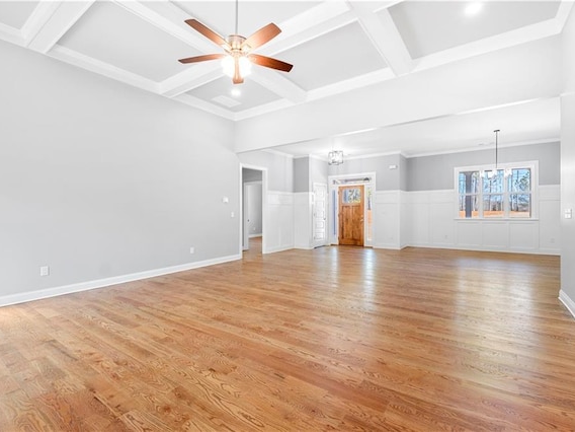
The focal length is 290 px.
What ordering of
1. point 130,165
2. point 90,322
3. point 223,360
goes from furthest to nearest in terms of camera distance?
point 130,165, point 90,322, point 223,360

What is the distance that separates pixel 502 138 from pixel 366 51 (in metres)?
5.55

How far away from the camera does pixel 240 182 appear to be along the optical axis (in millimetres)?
7100

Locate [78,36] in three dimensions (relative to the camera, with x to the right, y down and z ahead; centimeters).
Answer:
(-276, -238, 387)

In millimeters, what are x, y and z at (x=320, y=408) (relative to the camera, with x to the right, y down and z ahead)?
(199, 1155, 1715)

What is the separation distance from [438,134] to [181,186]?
20.0 ft

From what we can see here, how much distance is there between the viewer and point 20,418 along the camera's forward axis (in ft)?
5.61

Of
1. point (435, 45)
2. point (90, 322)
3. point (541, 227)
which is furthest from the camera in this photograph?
point (541, 227)

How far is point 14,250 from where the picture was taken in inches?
152

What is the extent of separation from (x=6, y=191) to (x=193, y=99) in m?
3.39

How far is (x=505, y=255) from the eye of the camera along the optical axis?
742cm

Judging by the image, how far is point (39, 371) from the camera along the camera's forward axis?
2203 millimetres

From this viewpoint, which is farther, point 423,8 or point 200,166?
point 200,166

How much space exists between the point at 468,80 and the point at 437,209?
578 cm

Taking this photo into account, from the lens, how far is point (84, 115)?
4480mm

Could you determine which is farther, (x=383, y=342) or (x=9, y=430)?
(x=383, y=342)

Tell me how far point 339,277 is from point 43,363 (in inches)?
157

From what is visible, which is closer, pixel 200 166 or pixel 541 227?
pixel 200 166

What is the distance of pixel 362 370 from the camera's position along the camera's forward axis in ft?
6.91

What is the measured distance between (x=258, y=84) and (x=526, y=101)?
4027mm

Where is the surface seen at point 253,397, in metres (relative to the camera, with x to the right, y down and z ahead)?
(-0.21, 1.16, 1.83)

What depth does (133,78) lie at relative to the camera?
16.2 ft

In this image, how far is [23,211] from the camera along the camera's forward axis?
392 centimetres
